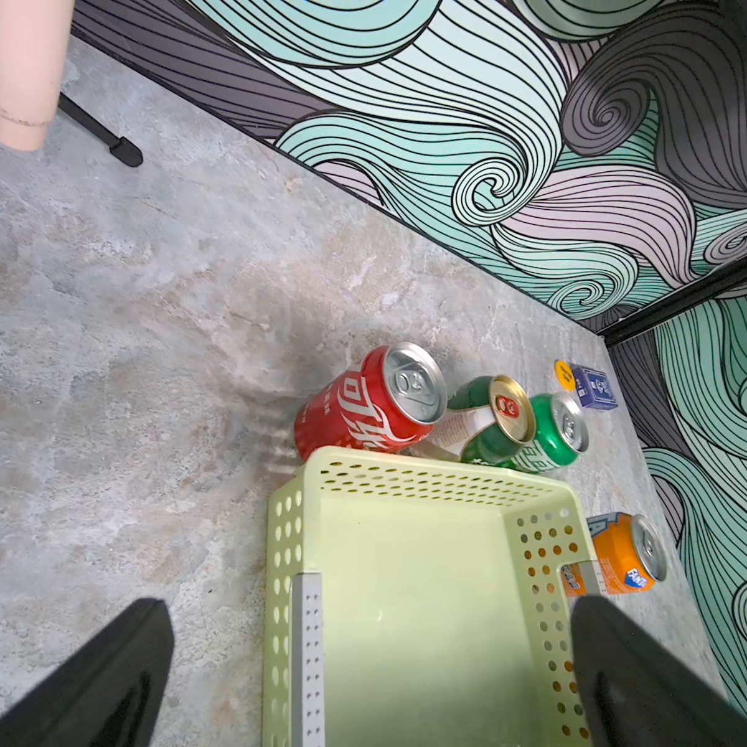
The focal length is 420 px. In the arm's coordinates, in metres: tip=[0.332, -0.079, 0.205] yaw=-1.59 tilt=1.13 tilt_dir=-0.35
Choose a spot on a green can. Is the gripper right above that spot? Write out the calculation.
Green can: pixel (561, 434)
Spot straight below the gripper: (164, 643)
Error right in the picture ≈ 0.263 m
Error up in the picture ≈ 0.147 m
Picture right, in the arm's axes = (cos(yaw), sin(yaw)) = (cos(-1.59), sin(-1.59)) = (-0.019, -1.000)
Picture up, in the arm's axes = (-sin(yaw), cos(yaw)) = (1.000, -0.019)
Move = error right × picture right + error up × picture up = 0.263 × (-0.019, -1.000) + 0.147 × (1.000, -0.019) = (0.142, -0.266) m
Target = tip + move = (0.332, -0.079) + (0.142, -0.266) = (0.474, -0.345) m
Length of the move = √(0.142² + (-0.266)²) = 0.302 m
Lined up (within 0.02 m)? 0.302 ≥ 0.02, so no
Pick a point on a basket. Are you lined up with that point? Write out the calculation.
Basket: pixel (416, 610)
Spot straight below the gripper: (164, 643)
Error right in the picture ≈ 0.187 m
Error up in the picture ≈ 0.024 m
Picture right, in the arm's axes = (cos(yaw), sin(yaw)) = (cos(-1.59), sin(-1.59)) = (-0.019, -1.000)
Picture up, in the arm's axes = (-sin(yaw), cos(yaw)) = (1.000, -0.019)
Move = error right × picture right + error up × picture up = 0.187 × (-0.019, -1.000) + 0.024 × (1.000, -0.019) = (0.020, -0.187) m
Target = tip + move = (0.332, -0.079) + (0.020, -0.187) = (0.352, -0.266) m
Length of the move = √(0.020² + (-0.187)²) = 0.188 m
Lined up (within 0.02 m)? 0.188 ≥ 0.02, so no
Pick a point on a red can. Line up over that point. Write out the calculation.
Red can: pixel (379, 408)
Spot straight below the gripper: (164, 643)
Error right in the picture ≈ 0.074 m
Error up in the picture ≈ 0.115 m
Picture right, in the arm's axes = (cos(yaw), sin(yaw)) = (cos(-1.59), sin(-1.59)) = (-0.019, -1.000)
Picture up, in the arm's axes = (-sin(yaw), cos(yaw)) = (1.000, -0.019)
Move = error right × picture right + error up × picture up = 0.074 × (-0.019, -1.000) + 0.115 × (1.000, -0.019) = (0.114, -0.076) m
Target = tip + move = (0.332, -0.079) + (0.114, -0.076) = (0.446, -0.155) m
Length of the move = √(0.114² + (-0.076)²) = 0.137 m
Lined up to begin with (within 0.02 m)? 0.137 ≥ 0.02, so no
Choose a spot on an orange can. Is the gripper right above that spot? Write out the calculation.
Orange can: pixel (632, 558)
Spot straight below the gripper: (164, 643)
Error right in the picture ≈ 0.342 m
Error up in the picture ≈ 0.061 m
Picture right, in the arm's axes = (cos(yaw), sin(yaw)) = (cos(-1.59), sin(-1.59)) = (-0.019, -1.000)
Picture up, in the arm's axes = (-sin(yaw), cos(yaw)) = (1.000, -0.019)
Move = error right × picture right + error up × picture up = 0.342 × (-0.019, -1.000) + 0.061 × (1.000, -0.019) = (0.055, -0.343) m
Target = tip + move = (0.332, -0.079) + (0.055, -0.343) = (0.387, -0.422) m
Length of the move = √(0.055² + (-0.343)²) = 0.347 m
Lined up (within 0.02 m)? 0.347 ≥ 0.02, so no
